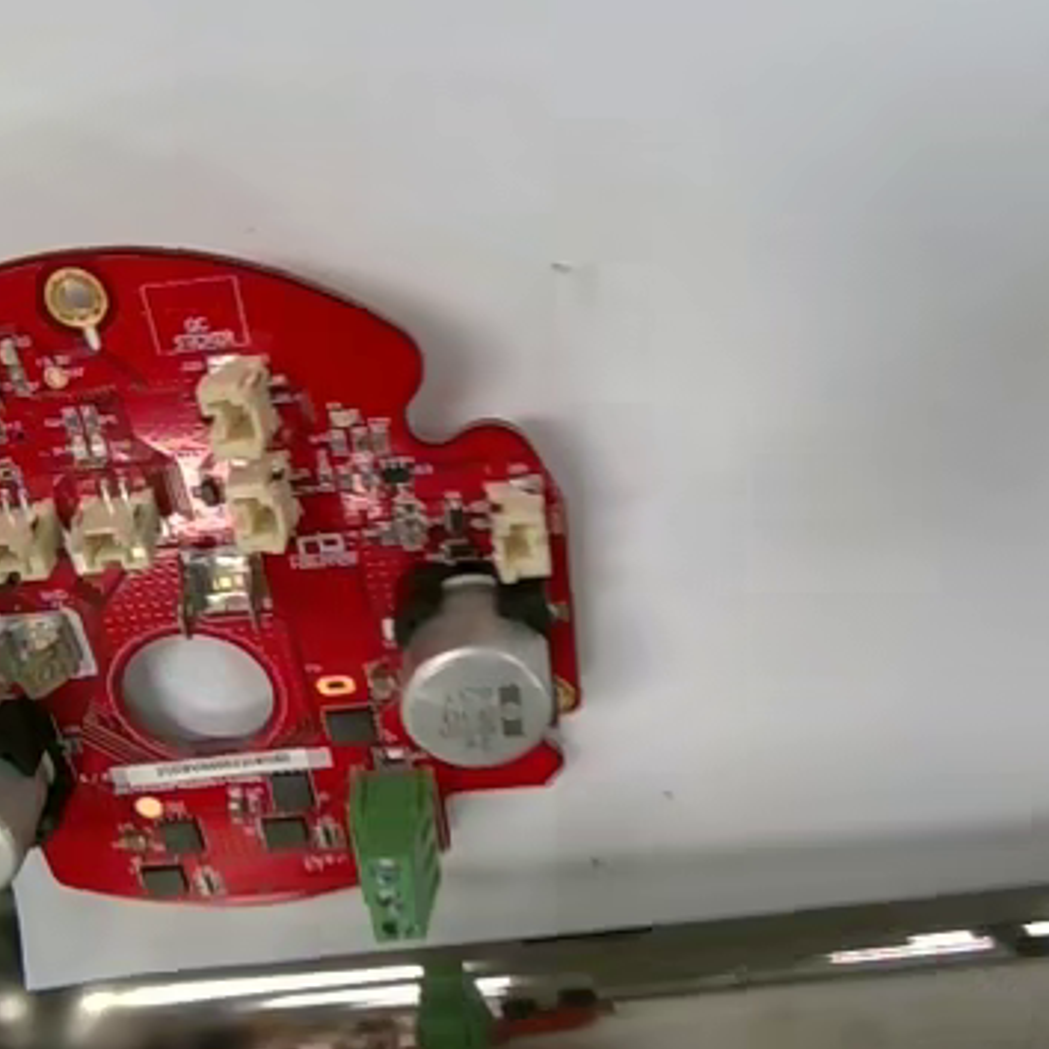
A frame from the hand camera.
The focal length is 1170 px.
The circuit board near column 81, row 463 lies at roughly 0.123 m from the camera.
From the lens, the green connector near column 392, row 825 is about 0.142 m away.
